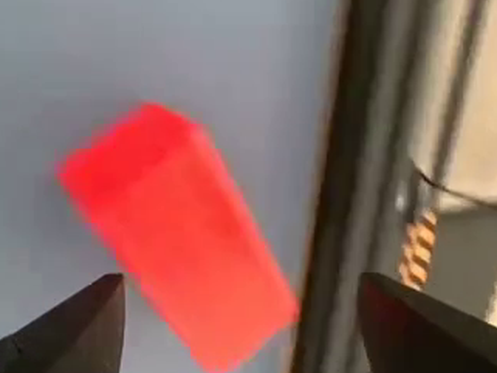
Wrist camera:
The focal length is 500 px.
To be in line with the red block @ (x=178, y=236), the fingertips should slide 1.3 cm to the left.
